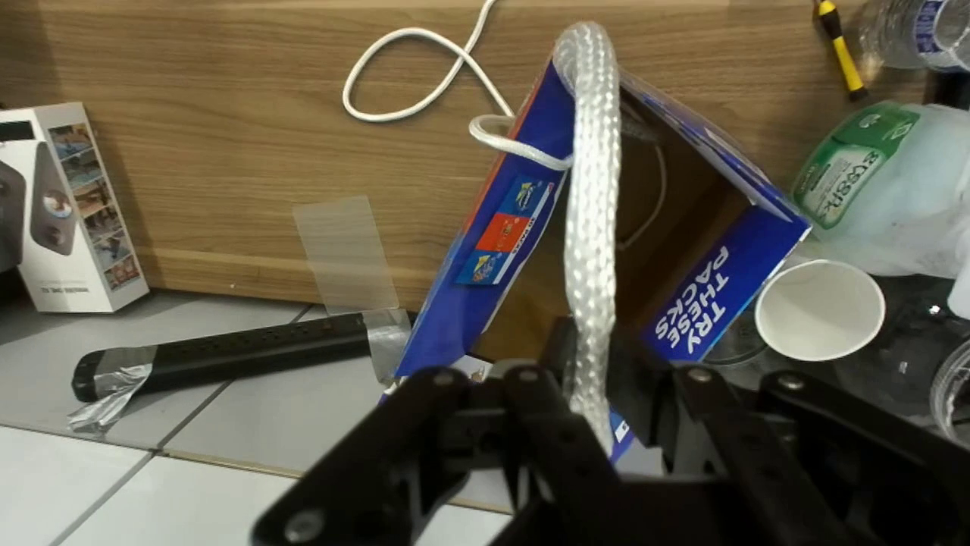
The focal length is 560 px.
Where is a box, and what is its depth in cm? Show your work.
Location: (65, 237)
Edge pixels: (19, 109), (90, 311)
Size in pixels = √((90 - 19)² + (311 - 109)²) = 214 px
Real size ≈ 22.9 cm
Depth = focal length × real size / size in pixels = 560 × 22.9 / 214 = 59.9 cm
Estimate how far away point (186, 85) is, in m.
0.585
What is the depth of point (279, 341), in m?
0.572
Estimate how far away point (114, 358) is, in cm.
53.1
